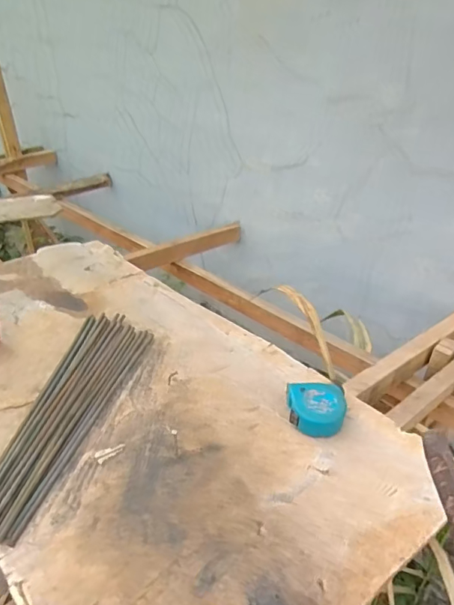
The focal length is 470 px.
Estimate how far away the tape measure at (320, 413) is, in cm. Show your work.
Edge pixels: (287, 407), (347, 407)
True size ≈ 8.5 cm
Apparent size = 347 − 287 = 60 px
Depth = focal length × true size / apparent size = 470 × 8.5 / 60 = 66.6 cm
